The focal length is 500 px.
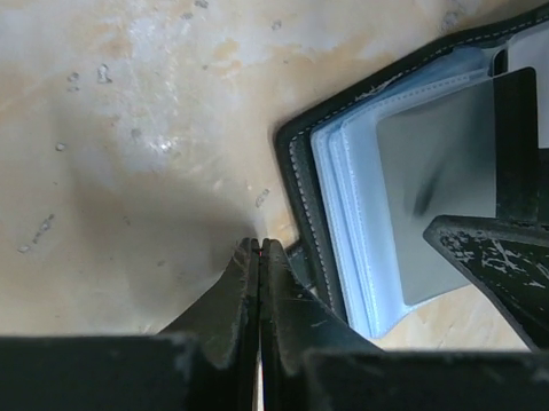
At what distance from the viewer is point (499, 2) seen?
0.172 m

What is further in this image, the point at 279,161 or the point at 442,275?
the point at 442,275

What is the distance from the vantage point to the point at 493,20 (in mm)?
173

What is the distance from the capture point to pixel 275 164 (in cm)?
14.6

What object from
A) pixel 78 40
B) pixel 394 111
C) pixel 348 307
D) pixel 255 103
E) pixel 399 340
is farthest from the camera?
pixel 399 340

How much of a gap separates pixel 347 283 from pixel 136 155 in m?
0.089

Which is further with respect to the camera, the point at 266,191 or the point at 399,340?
the point at 399,340

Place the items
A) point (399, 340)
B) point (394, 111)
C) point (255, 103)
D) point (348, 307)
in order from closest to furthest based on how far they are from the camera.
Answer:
1. point (255, 103)
2. point (394, 111)
3. point (348, 307)
4. point (399, 340)

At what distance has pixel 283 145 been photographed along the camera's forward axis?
0.142m

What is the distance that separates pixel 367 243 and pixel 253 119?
6.3 centimetres

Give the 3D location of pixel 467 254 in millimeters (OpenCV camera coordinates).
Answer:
(62, 16, 162)

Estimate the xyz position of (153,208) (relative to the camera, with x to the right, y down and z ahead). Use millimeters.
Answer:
(-32, 1, 129)

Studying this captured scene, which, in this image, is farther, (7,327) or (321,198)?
(321,198)

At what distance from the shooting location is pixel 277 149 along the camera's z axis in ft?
0.469

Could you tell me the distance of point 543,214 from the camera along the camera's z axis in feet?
0.600

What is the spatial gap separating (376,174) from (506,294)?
56mm

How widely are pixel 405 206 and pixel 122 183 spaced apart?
9.7 centimetres

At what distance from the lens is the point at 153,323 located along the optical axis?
0.144 meters

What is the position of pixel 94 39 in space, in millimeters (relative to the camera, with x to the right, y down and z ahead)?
(-39, -36, 105)

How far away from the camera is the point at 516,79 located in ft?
0.553

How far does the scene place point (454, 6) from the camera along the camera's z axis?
0.160m

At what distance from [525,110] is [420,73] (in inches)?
1.78

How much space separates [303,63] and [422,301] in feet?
0.364
